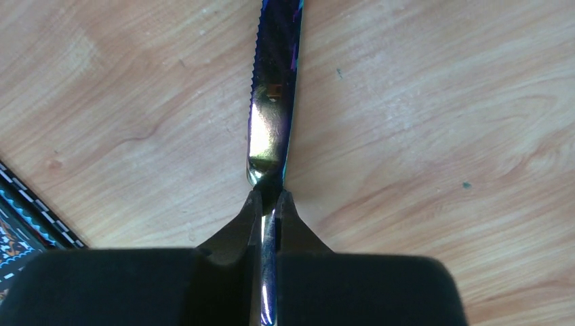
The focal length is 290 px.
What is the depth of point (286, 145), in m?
0.136
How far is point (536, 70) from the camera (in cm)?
11.6
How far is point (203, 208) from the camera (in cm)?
16.0
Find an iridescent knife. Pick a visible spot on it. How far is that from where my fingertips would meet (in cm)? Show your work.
Where the fingertips would meet: at (273, 199), depth ≈ 14.9 cm
Iridescent knife: at (280, 18), depth ≈ 11.6 cm
Forward = object depth − fingertip depth = 11.6 − 14.9 = -3.3 cm
Right of the fingertips ≈ 0.4 cm
Down from the fingertips ≈ -7.6 cm
Distance = √(forward² + right² + down²) = √((-3.3)² + 0.4² + (-7.6)²) = 8.3 cm
